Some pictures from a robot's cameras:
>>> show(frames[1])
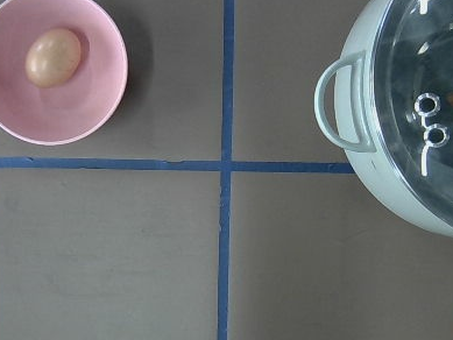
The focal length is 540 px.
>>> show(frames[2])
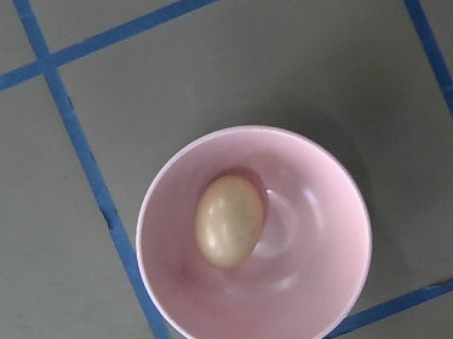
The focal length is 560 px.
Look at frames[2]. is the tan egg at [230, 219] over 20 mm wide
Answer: yes
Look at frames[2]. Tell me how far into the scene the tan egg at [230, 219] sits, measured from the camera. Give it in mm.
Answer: 349 mm
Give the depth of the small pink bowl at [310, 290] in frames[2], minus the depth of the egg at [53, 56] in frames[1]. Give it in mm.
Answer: -142 mm
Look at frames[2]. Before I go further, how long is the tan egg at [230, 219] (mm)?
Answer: 62 mm
